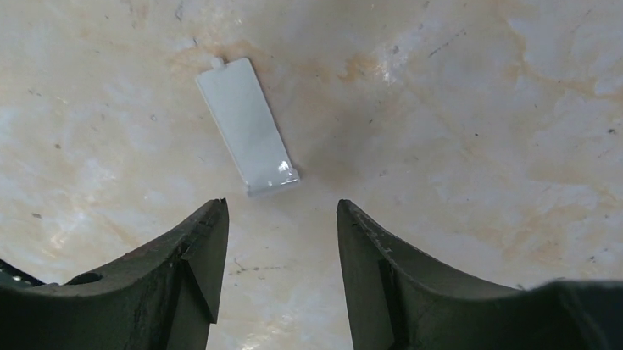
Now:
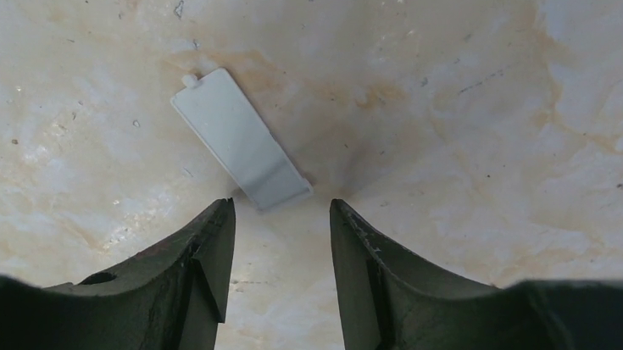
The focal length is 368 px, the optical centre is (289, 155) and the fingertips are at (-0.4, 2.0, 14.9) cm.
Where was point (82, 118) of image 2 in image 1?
[109, 118]
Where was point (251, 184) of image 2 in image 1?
[253, 167]
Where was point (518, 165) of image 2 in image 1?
[503, 120]
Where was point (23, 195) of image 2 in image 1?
[66, 196]
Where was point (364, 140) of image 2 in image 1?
[351, 111]
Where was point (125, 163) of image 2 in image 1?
[147, 157]
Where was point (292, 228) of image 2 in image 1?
[301, 208]
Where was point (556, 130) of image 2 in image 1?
[530, 80]
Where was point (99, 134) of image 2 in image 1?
[124, 131]
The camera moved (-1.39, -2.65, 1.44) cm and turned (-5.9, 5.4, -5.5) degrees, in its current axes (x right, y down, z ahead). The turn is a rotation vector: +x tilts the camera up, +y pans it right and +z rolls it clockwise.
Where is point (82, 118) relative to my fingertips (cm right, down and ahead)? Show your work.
In image 1: (109, 118)
Lens distortion: small
Without the rotation = (109, 118) rotated by (5.9, -5.4, 5.5) degrees = (67, 56)
Parallax in y = 56 - 118 = -62 px
Pixels from centre = 56 - 155 = -99 px
Depth = (focal length · move down - pixels from centre · move ahead) / parallax = (368 · (-2.65) - (-99) · 1.44) / (-62) = (-975.2 - (-142.56)) / (-62) = -832.64 / (-62) = 13.4 cm
Right of the camera = (x - centre x) · depth / focal length = (82 - 289) · 13.4 / 368 = -7.5 cm
Down from the camera = (y - centre y) · depth / focal length = (118 - 155) · 13.4 / 368 = -1.3 cm
Offset = (right, down, depth) - fingertips = (-7.5, -1.3, 13.4) - (-0.4, 2.0, 14.9) = (-7.1, -3.3, -1.5) cm
If I closed now, would that point be between the fingertips? no
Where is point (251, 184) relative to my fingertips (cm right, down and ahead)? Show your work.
In image 1: (253, 167)
Lens distortion: small
Without the rotation = (253, 167) rotated by (5.9, -5.4, 5.5) degrees = (218, 124)
Parallax in y = 124 - 184 = -60 px
Pixels from centre = 124 - 155 = -31 px
Depth = (focal length · move down - pixels from centre · move ahead) / parallax = (368 · (-2.65) - (-31) · 1.44) / (-60) = (-975.2 - (-44.64)) / (-60) = -930.56 / (-60) = 15.5 cm
Right of the camera = (x - centre x) · depth / focal length = (251 - 289) · 15.5 / 368 = -1.6 cm
Down from the camera = (y - centre y) · depth / focal length = (184 - 155) · 15.5 / 368 = 1.2 cm
Offset = (right, down, depth) - fingertips = (-1.6, 1.2, 15.5) - (-0.4, 2.0, 14.9) = (-1.2, -0.8, 0.6) cm
If I closed now, would that point be between the fingertips? maybe
